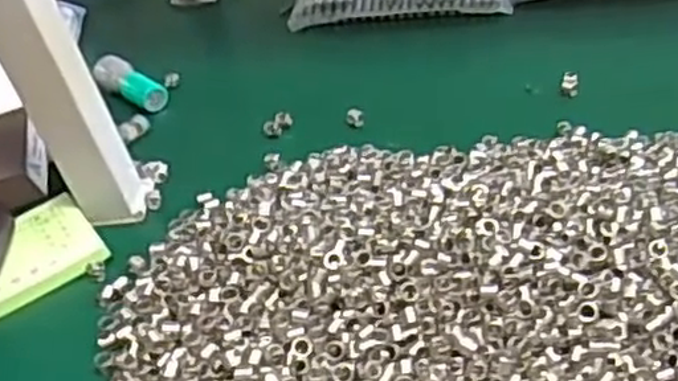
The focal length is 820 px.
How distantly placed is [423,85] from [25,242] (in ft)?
0.954

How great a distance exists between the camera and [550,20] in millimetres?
686

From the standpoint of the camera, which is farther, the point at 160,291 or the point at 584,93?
the point at 584,93

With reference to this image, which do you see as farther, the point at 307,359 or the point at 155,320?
the point at 155,320

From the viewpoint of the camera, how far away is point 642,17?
2.198 feet

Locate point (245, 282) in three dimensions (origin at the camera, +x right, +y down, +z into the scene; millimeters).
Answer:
(-49, 51, 473)

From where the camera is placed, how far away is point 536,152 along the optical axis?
51.8 cm

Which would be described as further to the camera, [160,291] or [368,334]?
[160,291]

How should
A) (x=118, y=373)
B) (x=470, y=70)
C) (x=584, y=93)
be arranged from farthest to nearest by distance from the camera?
(x=470, y=70)
(x=584, y=93)
(x=118, y=373)

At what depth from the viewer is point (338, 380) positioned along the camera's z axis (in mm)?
407

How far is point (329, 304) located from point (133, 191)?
7.29 inches

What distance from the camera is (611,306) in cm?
39.8

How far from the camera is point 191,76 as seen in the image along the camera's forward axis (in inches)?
27.30

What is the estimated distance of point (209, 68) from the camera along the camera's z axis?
70.0cm

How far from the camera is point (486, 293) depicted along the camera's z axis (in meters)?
0.410

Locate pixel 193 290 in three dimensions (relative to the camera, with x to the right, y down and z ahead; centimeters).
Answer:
(-7.7, 5.6, 47.9)

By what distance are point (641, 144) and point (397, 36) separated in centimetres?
26.2

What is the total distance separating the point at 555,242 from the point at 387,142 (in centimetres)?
19.3

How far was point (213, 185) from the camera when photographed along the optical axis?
0.582m

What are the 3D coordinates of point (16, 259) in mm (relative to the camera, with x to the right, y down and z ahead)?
(-185, 43, 536)

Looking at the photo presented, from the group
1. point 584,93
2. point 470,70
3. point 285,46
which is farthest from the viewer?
point 285,46

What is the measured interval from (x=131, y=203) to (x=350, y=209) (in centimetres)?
15.2

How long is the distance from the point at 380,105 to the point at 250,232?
0.182 meters
